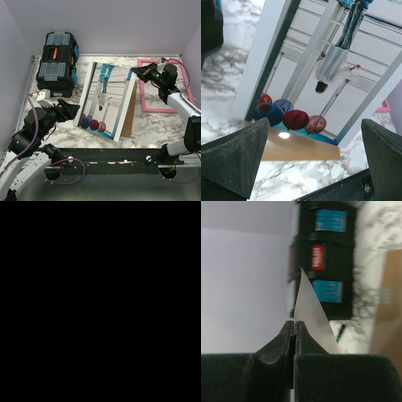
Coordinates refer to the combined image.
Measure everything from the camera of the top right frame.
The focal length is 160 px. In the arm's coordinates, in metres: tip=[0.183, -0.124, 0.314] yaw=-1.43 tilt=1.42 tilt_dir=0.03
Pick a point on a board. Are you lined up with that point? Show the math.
Board: at (301, 146)
Spot straight below the gripper: (236, 163)
Error right in the picture ~ 0.159 m
Error up in the picture ~ 0.062 m
Picture right, in the arm's axes = (cos(yaw), sin(yaw)) = (cos(-1.43), sin(-1.43)) = (0.140, -0.990)
Picture up, in the arm's axes = (-sin(yaw), cos(yaw)) = (0.990, 0.140)
Move = error right * picture right + error up * picture up = 0.159 * (0.140, -0.990) + 0.062 * (0.990, 0.140) = (0.084, -0.149) m
New position = tip + move = (0.183, -0.124) + (0.084, -0.149) = (0.267, -0.273) m
Length of the move = sqrt(0.084**2 + (-0.149)**2) = 0.171 m
Lined up (within 0.02 m)? 0.171 >= 0.02, so no
